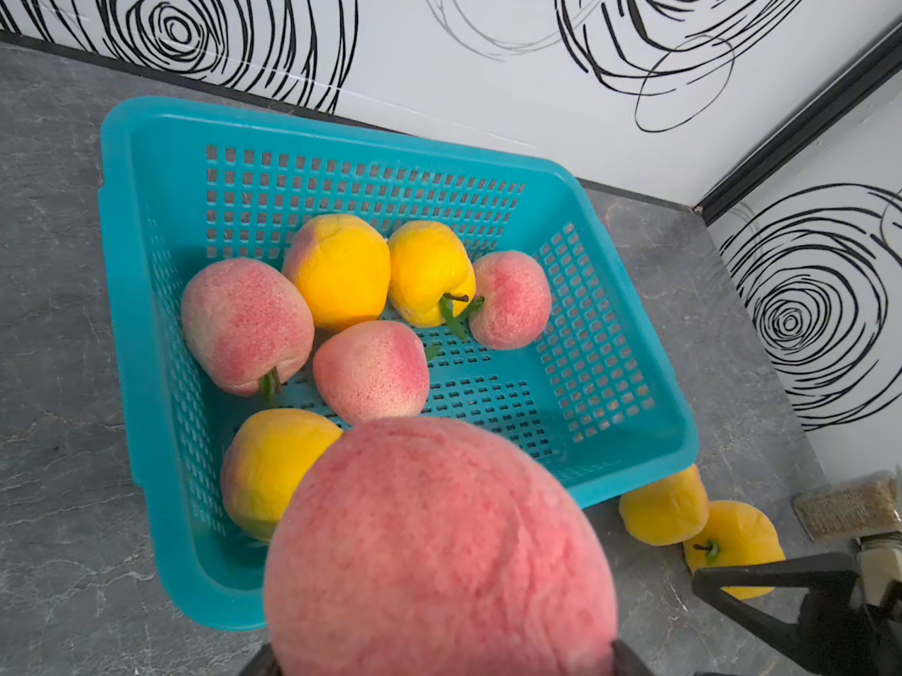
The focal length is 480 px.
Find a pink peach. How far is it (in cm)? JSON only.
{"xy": [243, 309], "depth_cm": 26.1}
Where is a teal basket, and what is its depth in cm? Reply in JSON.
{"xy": [219, 180], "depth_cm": 29.4}
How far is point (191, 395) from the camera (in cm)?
25.8
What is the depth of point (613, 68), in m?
0.543
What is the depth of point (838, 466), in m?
0.643
